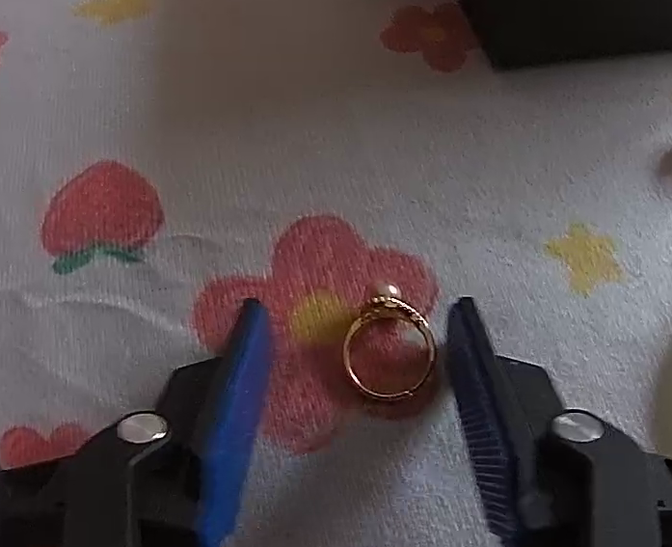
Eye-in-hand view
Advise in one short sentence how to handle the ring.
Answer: Close the gripper gently on the sides of the band, avoiding pressure on the bead so that nothing bends or comes loose.
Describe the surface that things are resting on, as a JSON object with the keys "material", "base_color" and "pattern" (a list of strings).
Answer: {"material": "fabric", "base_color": "pale grey-white", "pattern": ["red-pink flowers", "red-pink fruit with green leaves", "yellow stars"]}
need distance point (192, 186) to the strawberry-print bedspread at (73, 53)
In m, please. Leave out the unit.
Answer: 0.080
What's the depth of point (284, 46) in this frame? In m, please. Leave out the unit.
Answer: 0.177
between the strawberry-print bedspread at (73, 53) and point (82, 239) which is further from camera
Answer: strawberry-print bedspread at (73, 53)
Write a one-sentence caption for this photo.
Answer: A gold-coloured ring with a pearl-like bead sits between two gripper fingers on a cloth printed with flowers, fruit and stars.
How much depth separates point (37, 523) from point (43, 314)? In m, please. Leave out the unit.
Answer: 0.066
